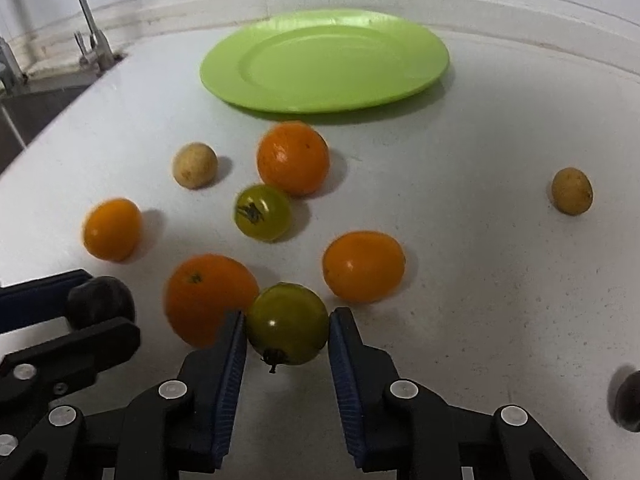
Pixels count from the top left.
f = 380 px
Relative to the round lime-green plate at (324, 62), is the small green tomato at (262, 212) closer to or farther from the camera? closer
Is the tan round fruit at (194, 164) too wide relative to a 50 mm gripper opening? Write 1 for yes and 0 for no. 0
In the photo, is the round lime-green plate at (324, 62) right or left of the tan round fruit at (194, 164)? right
Considering only width, is the small green tomato at (262, 212) too wide to pass between fingers opened to 50 mm? Write 1 for yes and 0 for no. 0
Direction in the image for moving the round lime-green plate at (324, 62) to the tan round fruit at (194, 164)? Answer up or down. down
Is the round lime-green plate at (324, 62) a place that the tan round fruit at (194, 164) reaches by moving closer to the camera or farther from the camera? farther
The direction from the round lime-green plate at (324, 62) to the small green tomato at (262, 212) in the image: down or up? down
